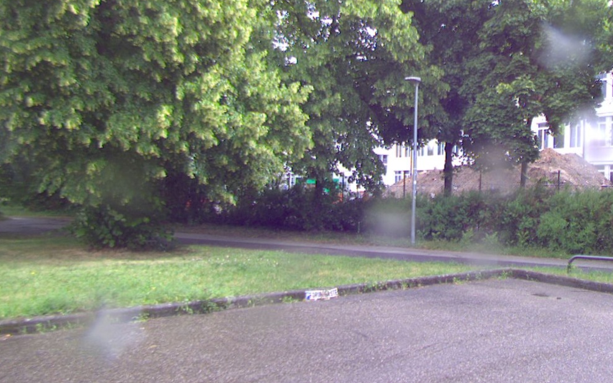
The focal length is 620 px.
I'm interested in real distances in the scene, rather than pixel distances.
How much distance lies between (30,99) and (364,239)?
31.0 ft

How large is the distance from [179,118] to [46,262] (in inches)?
138

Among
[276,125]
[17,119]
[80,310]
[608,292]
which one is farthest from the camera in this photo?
[276,125]

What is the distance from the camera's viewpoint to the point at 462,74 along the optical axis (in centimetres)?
1954

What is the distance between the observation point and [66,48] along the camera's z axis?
1210 cm

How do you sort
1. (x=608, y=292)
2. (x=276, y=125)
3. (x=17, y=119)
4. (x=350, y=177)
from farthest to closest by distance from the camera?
1. (x=350, y=177)
2. (x=276, y=125)
3. (x=17, y=119)
4. (x=608, y=292)

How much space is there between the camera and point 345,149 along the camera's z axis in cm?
1875

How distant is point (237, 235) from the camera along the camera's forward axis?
66.1 feet

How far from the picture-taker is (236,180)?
50.5 ft

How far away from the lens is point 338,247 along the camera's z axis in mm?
15803

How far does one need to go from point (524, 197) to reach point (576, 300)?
8.75 meters

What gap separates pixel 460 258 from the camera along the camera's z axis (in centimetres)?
1342

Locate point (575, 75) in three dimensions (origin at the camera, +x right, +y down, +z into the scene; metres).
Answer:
(7.35, -3.08, 16.00)

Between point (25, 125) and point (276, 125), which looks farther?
point (276, 125)

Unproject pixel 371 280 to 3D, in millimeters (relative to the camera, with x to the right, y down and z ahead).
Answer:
(972, 1269, 9118)

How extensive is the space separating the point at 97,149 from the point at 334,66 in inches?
319

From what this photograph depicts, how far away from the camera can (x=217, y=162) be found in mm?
13448

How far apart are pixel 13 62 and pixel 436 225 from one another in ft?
37.0

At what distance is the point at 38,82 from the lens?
12.2 m

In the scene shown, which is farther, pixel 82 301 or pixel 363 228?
pixel 363 228

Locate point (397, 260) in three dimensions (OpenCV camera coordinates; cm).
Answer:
(192, 138, 1269)

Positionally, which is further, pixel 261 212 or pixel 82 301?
pixel 261 212

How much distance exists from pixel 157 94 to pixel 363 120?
837cm
